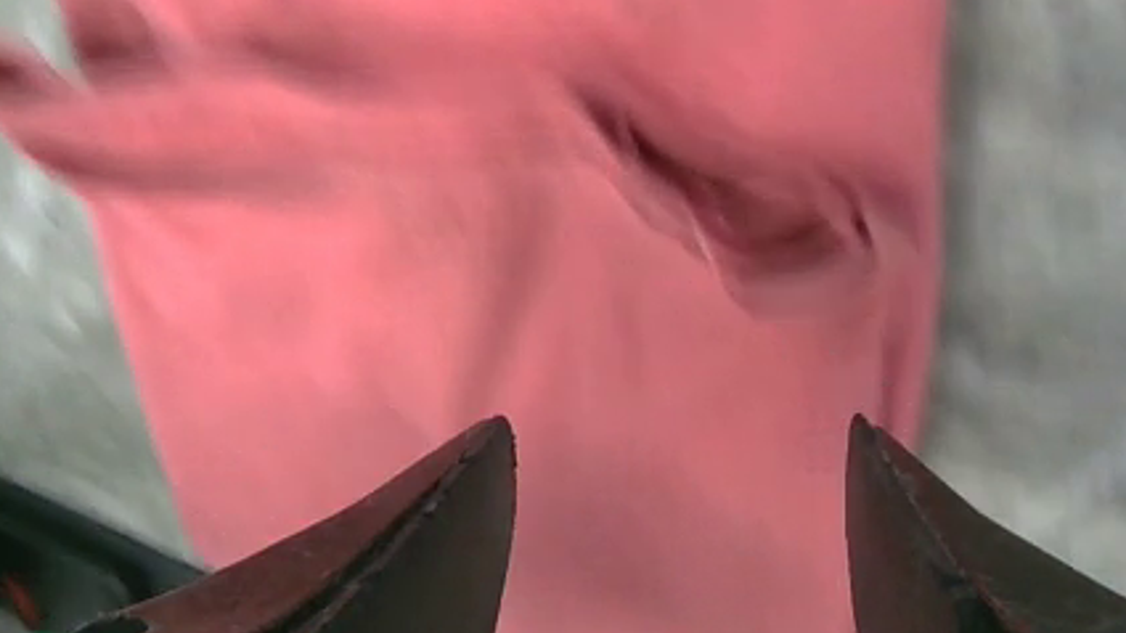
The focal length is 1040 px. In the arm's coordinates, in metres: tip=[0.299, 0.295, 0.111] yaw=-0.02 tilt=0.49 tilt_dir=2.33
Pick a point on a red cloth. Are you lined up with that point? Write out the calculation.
Red cloth: at (507, 17)
Going straight down, the gripper lands at: (844, 197)
Offset right in the image ≈ -0.080 m
Offset up in the image ≈ 0.031 m
Image right, in the arm's axes = (cos(yaw), sin(yaw)) = (cos(-0.02), sin(-0.02)) = (1.000, -0.020)
Image up, in the arm's axes = (-sin(yaw), cos(yaw)) = (0.020, 1.000)
Move = offset right * image right + offset up * image up = -0.080 * (1.000, -0.020) + 0.031 * (0.020, 1.000) = (-0.079, 0.033) m
Target = tip + move = (0.299, 0.295) + (-0.079, 0.033) = (0.220, 0.328) m
Distance to move = sqrt((-0.079)^2 + 0.033^2) = 0.086 m
Lined up (within 0.02 m)? 0.086 >= 0.02, so no
